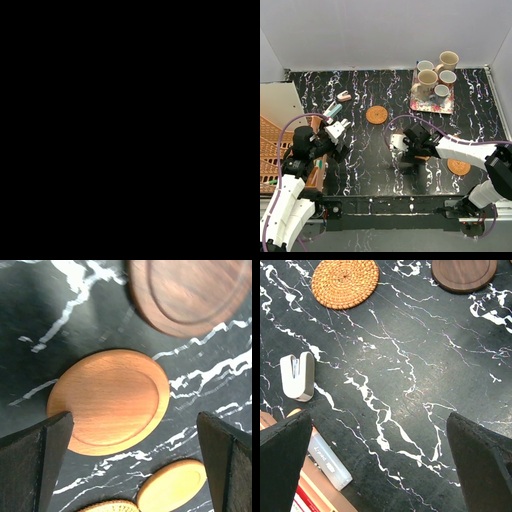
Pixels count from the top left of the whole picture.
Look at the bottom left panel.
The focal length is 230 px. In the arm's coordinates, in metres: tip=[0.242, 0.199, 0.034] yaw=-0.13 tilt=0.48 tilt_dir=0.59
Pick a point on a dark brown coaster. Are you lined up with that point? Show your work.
Dark brown coaster: at (194, 291)
Going straight down, the gripper lands at: (124, 401)
Offset right in the picture ≈ 0.047 m
Offset up in the picture ≈ 0.071 m
Picture right, in the arm's axes = (cos(yaw), sin(yaw)) = (cos(-0.13), sin(-0.13)) = (0.992, -0.130)
Picture up, in the arm's axes = (-sin(yaw), cos(yaw)) = (0.130, 0.992)
Move = offset right × picture right + offset up × picture up = 0.047 × (0.992, -0.130) + 0.071 × (0.130, 0.992) = (0.056, 0.064) m
Target = tip + move = (0.242, 0.199) + (0.056, 0.064) = (0.298, 0.263) m
Length of the move = √(0.056² + 0.064²) = 0.085 m
Lined up (within 0.02 m)? 0.085 ≥ 0.02, so no
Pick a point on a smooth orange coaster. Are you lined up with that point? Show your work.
Smooth orange coaster: at (107, 401)
Going straight down, the gripper lands at: (124, 401)
Offset right in the picture ≈ -0.012 m
Offset up in the picture ≈ 0.004 m
Picture right, in the arm's axes = (cos(yaw), sin(yaw)) = (cos(-0.13), sin(-0.13)) = (0.992, -0.130)
Picture up, in the arm's axes = (-sin(yaw), cos(yaw)) = (0.130, 0.992)
Move = offset right × picture right + offset up × picture up = -0.012 × (0.992, -0.130) + 0.004 × (0.130, 0.992) = (-0.011, 0.006) m
Target = tip + move = (0.242, 0.199) + (-0.011, 0.006) = (0.231, 0.205) m
Length of the move = √((-0.011)² + 0.006²) = 0.013 m
Lined up (within 0.02 m)? 0.013 < 0.02, so yes
